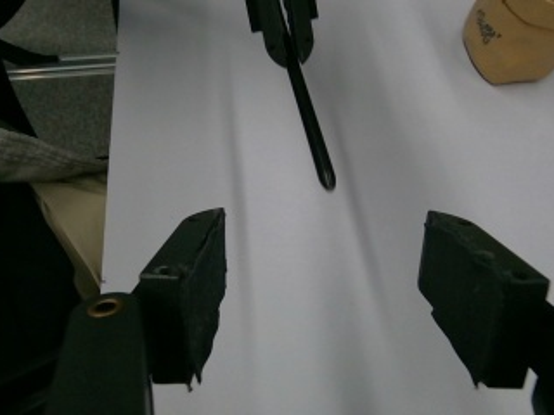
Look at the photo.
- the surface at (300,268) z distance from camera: 24.4cm
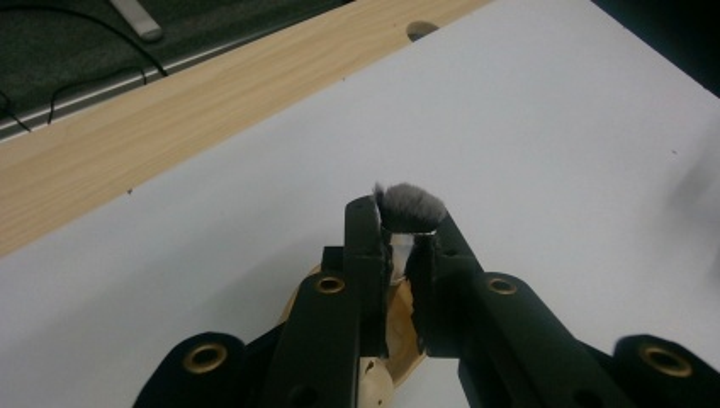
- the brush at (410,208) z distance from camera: 9.4cm
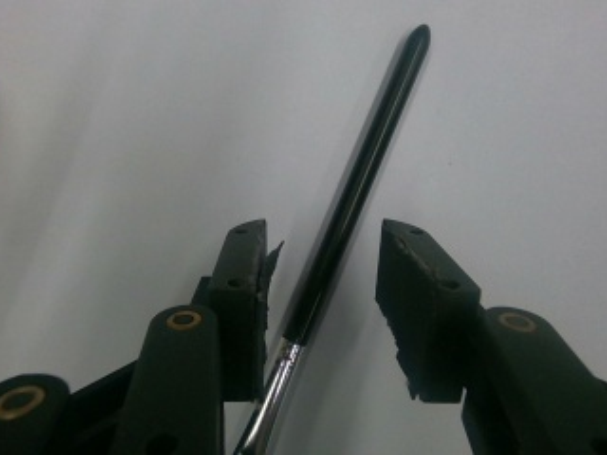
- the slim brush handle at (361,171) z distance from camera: 12.7cm
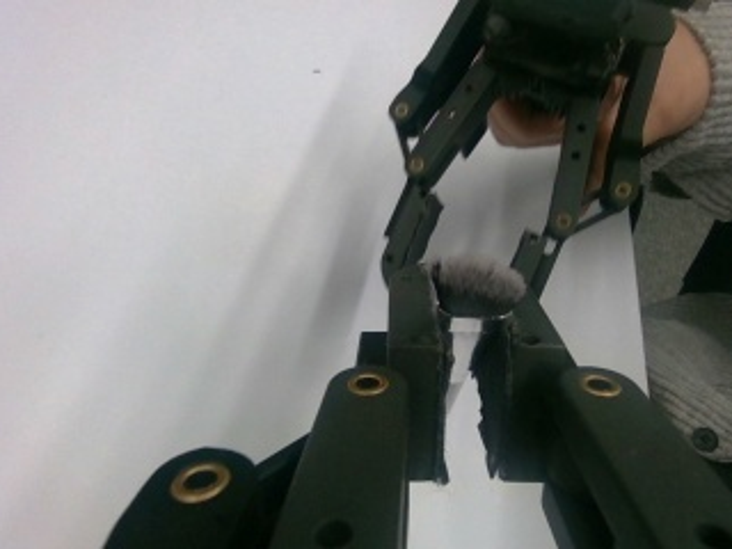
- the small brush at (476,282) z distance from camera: 9.2cm
